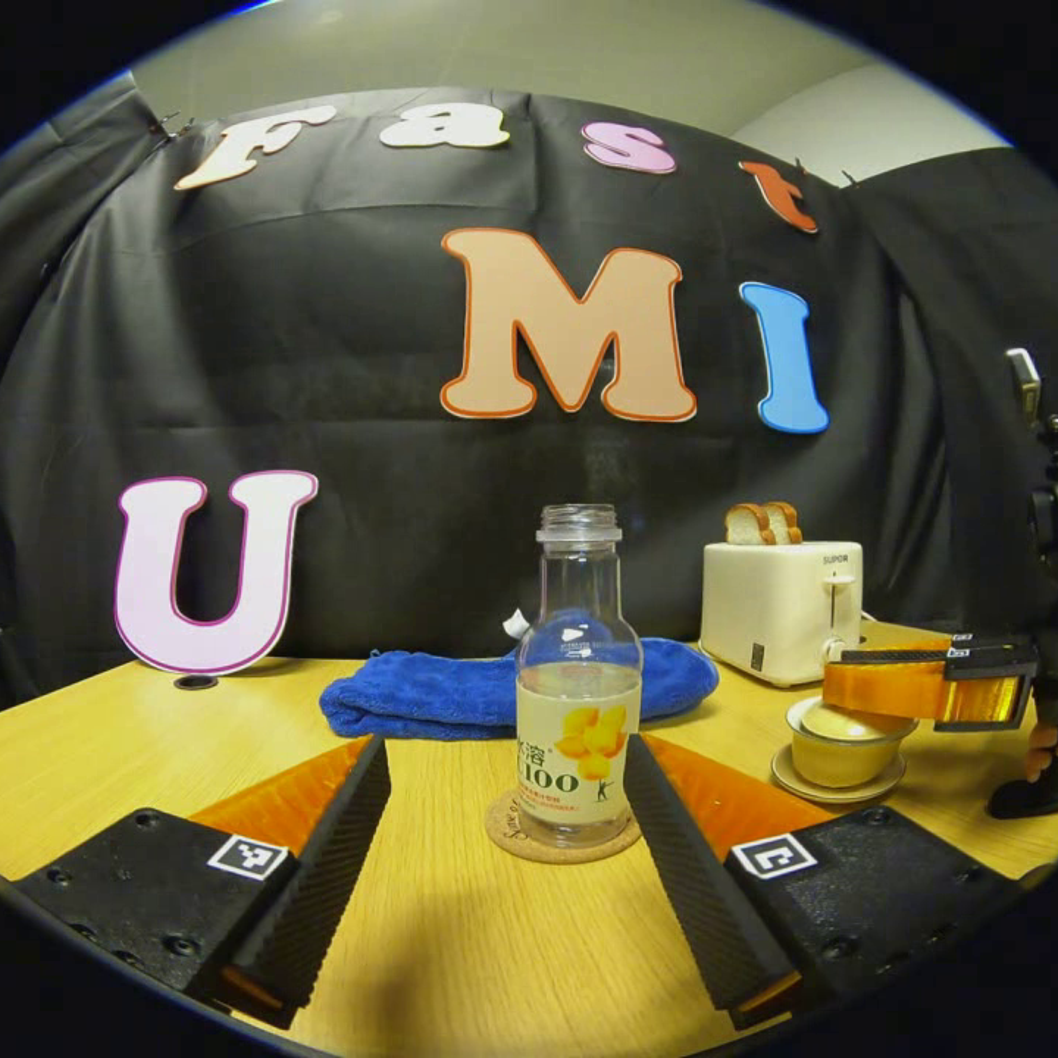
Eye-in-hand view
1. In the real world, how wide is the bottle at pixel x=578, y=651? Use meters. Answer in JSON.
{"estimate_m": 0.052}
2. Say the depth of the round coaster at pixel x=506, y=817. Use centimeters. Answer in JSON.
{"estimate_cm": 21.4}
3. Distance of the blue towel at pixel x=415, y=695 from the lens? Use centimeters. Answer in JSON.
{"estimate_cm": 35.5}
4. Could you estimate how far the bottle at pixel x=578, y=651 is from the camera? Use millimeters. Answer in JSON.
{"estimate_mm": 185}
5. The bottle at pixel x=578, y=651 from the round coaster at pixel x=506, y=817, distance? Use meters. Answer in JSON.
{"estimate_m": 0.126}
